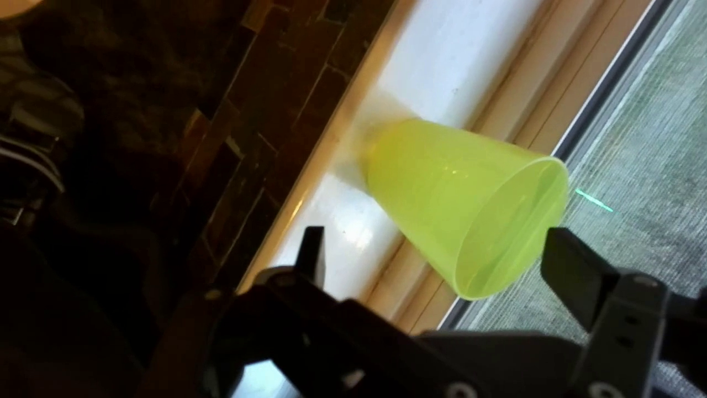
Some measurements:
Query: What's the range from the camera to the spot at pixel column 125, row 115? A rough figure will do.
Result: 405 millimeters
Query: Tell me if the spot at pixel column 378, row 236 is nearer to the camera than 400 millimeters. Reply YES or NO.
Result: YES
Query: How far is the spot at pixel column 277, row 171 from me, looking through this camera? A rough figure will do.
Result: 289 millimeters
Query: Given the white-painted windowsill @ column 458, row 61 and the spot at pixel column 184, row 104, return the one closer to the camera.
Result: the white-painted windowsill @ column 458, row 61
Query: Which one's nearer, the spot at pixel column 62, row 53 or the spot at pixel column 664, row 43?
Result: the spot at pixel column 664, row 43
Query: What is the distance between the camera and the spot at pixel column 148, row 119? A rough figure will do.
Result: 418 millimeters
